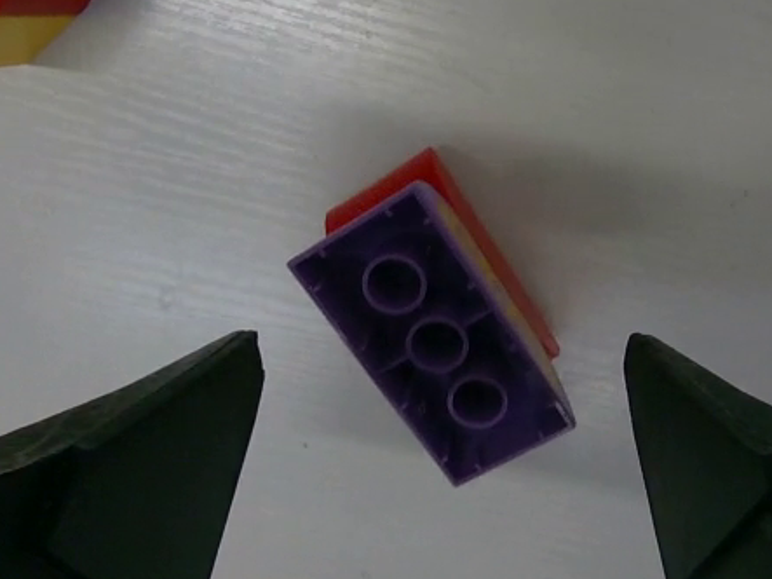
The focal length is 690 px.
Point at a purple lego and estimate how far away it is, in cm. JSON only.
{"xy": [403, 283], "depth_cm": 14.1}
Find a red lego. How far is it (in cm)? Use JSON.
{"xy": [426, 166], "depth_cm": 16.4}
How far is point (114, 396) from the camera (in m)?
0.10
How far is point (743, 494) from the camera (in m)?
0.09
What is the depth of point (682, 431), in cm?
10.9
